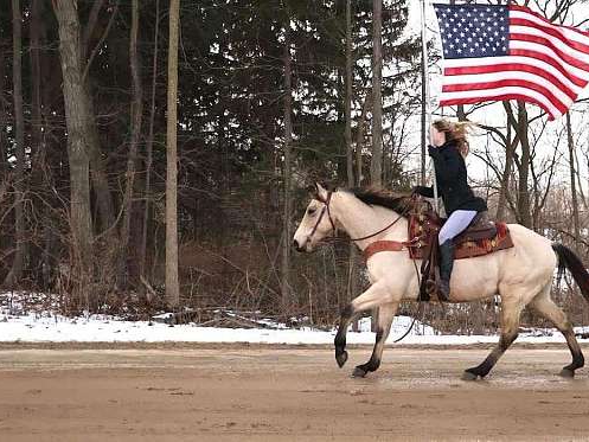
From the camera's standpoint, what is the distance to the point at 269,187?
53639 mm

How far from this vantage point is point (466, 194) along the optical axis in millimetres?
15894

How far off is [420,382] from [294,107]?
3898 cm

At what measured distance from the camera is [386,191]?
1699 centimetres

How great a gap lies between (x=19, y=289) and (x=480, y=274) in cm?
2315

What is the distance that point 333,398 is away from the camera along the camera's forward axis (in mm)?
13145

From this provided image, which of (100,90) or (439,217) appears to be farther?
(100,90)

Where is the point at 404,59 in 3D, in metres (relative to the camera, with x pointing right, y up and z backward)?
(3.78, 5.52, -51.02)

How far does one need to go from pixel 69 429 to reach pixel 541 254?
274 inches

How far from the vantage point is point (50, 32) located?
5855cm

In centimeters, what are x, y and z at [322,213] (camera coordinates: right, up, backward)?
(32, 8, -1656)

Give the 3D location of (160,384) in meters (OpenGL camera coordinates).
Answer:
(-1.29, -1.58, -14.37)

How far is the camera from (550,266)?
16.2 m

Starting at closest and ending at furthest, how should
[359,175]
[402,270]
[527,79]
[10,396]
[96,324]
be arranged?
1. [10,396]
2. [402,270]
3. [527,79]
4. [96,324]
5. [359,175]

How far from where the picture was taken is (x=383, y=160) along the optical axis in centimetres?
4913

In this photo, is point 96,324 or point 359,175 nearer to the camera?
point 96,324

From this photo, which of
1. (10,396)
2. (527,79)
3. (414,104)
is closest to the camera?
(10,396)

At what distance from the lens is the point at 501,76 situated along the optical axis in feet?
68.7

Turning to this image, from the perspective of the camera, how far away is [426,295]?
619 inches

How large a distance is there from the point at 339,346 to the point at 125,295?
18.7 metres

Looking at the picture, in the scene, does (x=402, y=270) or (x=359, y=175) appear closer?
(x=402, y=270)

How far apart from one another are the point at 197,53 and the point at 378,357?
4058cm

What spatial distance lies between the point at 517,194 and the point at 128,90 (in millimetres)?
15664
